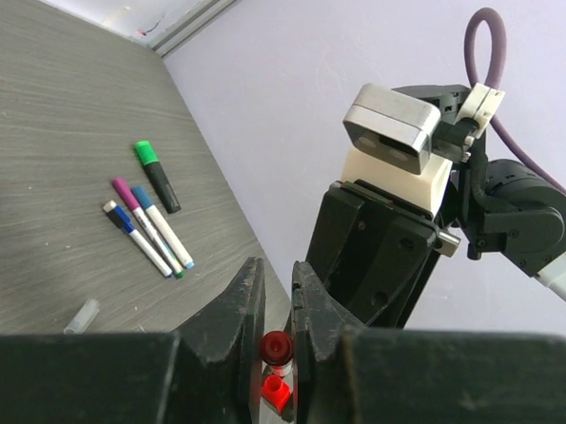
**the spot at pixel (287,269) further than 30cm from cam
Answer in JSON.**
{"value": true}

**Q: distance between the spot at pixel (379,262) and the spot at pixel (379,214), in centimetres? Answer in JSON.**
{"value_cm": 2.7}

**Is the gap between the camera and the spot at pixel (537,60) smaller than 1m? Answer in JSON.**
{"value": true}

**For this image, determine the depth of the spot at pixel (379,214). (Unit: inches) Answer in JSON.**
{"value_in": 8.9}

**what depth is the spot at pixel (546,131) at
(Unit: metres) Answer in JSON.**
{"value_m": 0.654}

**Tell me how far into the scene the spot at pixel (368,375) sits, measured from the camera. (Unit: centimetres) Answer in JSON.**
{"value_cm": 3.4}

